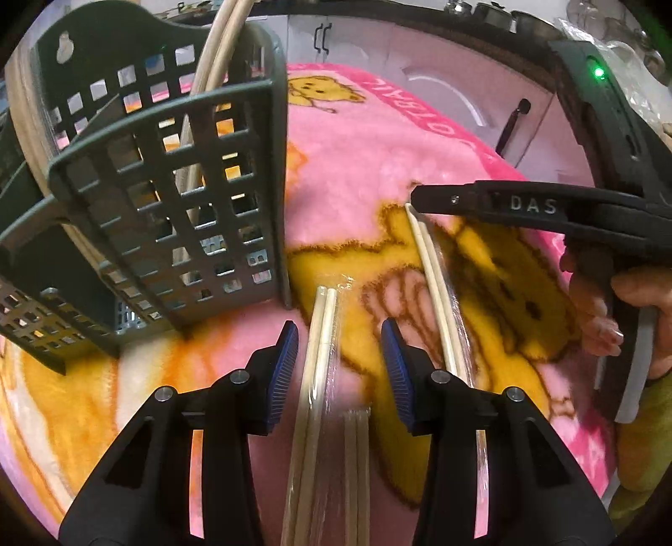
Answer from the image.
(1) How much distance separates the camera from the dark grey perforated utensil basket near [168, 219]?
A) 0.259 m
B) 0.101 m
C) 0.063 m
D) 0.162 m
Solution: C) 0.063 m
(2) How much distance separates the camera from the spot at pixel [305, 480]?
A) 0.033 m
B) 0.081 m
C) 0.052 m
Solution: B) 0.081 m
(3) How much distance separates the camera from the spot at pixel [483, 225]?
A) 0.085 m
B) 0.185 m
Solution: B) 0.185 m
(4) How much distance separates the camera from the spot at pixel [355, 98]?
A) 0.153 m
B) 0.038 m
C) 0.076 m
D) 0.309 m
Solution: D) 0.309 m
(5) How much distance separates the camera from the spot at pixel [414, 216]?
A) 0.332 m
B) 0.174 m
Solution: B) 0.174 m
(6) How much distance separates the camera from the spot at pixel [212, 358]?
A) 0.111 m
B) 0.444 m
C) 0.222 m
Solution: A) 0.111 m
